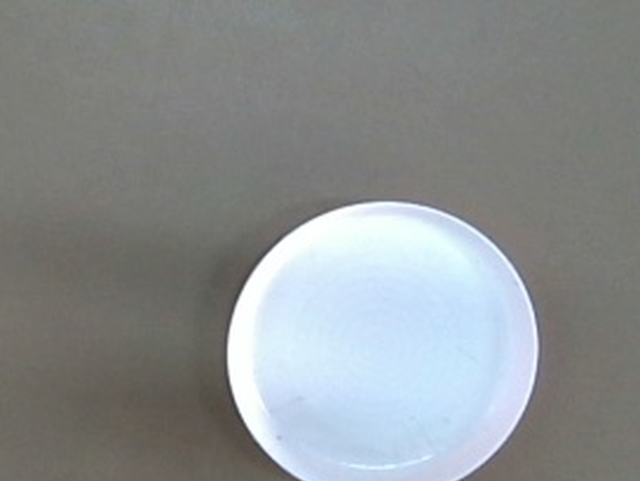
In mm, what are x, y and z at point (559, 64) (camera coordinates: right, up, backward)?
(138, 103, -555)

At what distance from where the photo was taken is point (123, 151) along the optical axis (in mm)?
542

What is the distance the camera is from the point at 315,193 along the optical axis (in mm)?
555

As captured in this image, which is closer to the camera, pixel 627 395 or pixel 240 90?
pixel 240 90

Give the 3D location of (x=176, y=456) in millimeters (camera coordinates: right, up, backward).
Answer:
(-92, -138, -571)

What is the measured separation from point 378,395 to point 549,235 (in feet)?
0.465

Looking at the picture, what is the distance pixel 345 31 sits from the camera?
1.780 feet

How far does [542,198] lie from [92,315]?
0.928 feet

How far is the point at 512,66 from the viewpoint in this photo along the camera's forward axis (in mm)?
553

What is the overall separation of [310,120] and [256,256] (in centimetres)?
8.8

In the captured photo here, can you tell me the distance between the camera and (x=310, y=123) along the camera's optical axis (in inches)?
21.59

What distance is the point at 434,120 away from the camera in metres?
0.554

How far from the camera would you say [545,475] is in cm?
59.0

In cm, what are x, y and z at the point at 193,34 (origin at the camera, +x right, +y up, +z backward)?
(-7.5, 12.2, -53.5)

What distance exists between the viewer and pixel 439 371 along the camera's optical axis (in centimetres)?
57.2

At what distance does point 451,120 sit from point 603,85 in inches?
3.56

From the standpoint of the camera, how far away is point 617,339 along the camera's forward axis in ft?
1.906

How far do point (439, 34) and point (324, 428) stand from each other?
24.9 centimetres

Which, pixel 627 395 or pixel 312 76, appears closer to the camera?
pixel 312 76

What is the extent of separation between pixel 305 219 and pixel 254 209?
32 mm

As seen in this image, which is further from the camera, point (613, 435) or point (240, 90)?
point (613, 435)
